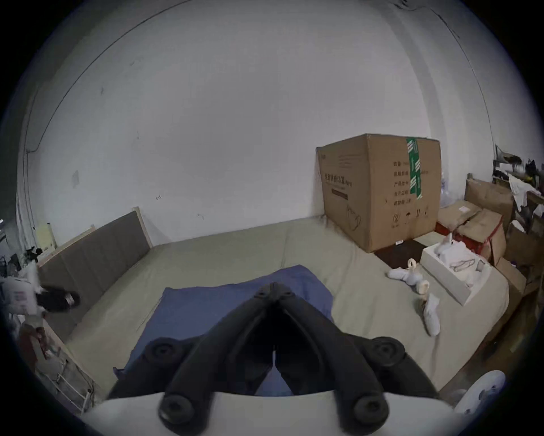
Find the real distance, not the image one, between pixel <237, 296> and pixel <369, 310>.
A. 21 centimetres B. 43 centimetres C. 90 centimetres
-> B
Is pixel <237, 296> out past 40 centimetres from the camera?
A. No B. Yes
-> B
Estimate the real-world distance between pixel <307, 322> and pixel <224, 241>.
A. 103 centimetres B. 65 centimetres
-> A
Between pixel <343, 163> and pixel <407, 185>, which is further from where the shot was taken?
A. pixel <343, 163> B. pixel <407, 185>
-> A
